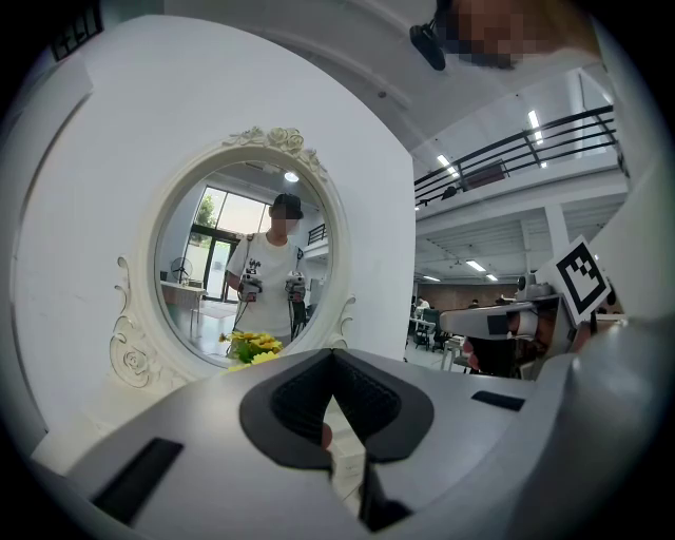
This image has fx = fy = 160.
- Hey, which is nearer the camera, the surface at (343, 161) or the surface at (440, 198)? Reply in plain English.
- Looks like the surface at (343, 161).
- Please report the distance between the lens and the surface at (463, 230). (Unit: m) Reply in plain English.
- It's roughly 2.26 m from the lens.
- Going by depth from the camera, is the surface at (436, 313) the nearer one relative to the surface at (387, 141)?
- nope
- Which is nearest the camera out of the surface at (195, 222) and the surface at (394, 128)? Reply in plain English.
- The surface at (195, 222), it seems.
